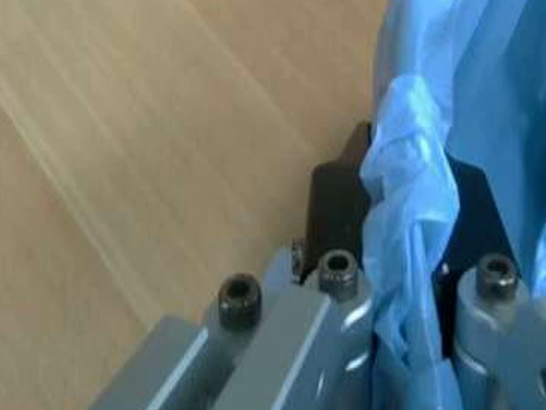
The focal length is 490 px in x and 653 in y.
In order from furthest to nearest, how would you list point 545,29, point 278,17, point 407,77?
point 278,17 → point 545,29 → point 407,77

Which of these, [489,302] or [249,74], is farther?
[249,74]

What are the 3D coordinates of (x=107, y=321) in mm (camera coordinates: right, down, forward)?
(-103, 55, 338)

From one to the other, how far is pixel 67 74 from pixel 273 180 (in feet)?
0.57

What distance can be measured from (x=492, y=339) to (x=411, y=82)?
0.138ft

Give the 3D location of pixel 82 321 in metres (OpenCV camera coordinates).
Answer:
(-0.120, 0.055, 0.341)

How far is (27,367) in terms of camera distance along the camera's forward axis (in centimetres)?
33.9

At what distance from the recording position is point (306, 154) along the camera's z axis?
0.35 metres

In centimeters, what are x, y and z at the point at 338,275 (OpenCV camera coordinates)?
(1.3, 1.0, 9.5)

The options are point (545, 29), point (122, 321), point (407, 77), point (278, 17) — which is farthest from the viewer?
point (278, 17)

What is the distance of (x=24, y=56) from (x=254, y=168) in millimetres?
195

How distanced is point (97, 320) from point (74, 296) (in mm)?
22

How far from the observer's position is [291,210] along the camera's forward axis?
0.34 metres

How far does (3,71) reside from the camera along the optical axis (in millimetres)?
403

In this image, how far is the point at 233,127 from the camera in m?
0.37

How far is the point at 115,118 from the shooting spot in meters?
0.38

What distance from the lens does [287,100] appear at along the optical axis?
36.9 cm

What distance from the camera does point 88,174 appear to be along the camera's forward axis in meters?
0.37

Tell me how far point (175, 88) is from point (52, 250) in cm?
11.8

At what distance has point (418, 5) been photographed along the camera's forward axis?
0.356ft

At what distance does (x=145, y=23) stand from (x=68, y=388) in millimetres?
207

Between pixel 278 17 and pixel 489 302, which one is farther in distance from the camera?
pixel 278 17

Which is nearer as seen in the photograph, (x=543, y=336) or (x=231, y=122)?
(x=543, y=336)
